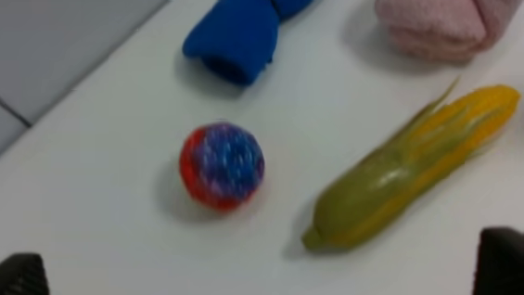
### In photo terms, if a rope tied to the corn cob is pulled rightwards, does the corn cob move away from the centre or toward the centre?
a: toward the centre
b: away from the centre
b: away from the centre

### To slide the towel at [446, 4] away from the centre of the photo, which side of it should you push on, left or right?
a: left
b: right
a: left

